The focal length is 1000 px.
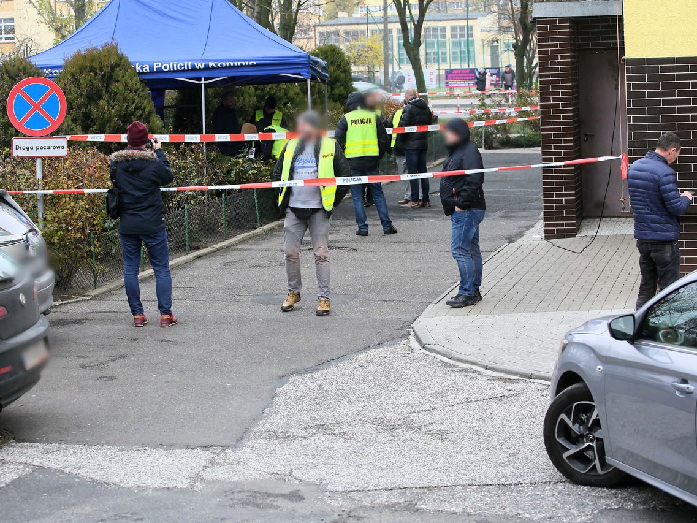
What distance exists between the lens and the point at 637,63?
1034 cm

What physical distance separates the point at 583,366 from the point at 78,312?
6398 mm

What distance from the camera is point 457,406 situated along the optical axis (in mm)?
6833

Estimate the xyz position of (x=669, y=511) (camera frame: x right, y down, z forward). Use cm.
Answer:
(155, 121, 486)

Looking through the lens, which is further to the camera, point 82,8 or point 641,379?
point 82,8

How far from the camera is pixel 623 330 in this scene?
4.85 m

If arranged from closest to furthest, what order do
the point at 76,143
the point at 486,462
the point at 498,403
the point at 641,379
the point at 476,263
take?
the point at 641,379 < the point at 486,462 < the point at 498,403 < the point at 476,263 < the point at 76,143

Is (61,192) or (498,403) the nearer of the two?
(498,403)

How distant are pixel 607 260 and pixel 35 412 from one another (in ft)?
24.8

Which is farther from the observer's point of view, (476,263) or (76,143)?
(76,143)

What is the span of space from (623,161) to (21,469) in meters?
7.74

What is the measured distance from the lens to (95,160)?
12.1 meters

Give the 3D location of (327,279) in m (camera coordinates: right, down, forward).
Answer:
(-0.21, 0.18, 9.90)

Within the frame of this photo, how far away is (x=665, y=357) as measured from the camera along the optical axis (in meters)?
4.55

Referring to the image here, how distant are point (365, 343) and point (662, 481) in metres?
4.36

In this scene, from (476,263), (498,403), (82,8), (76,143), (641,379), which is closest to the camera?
(641,379)

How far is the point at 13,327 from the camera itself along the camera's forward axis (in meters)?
6.00

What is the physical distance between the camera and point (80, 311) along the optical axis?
1022cm

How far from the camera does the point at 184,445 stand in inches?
238

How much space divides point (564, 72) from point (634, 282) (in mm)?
4061

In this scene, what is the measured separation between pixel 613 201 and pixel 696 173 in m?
4.60

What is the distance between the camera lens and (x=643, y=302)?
8.52 metres

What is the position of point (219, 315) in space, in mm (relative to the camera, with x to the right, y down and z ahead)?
(-1278, 536, 9919)
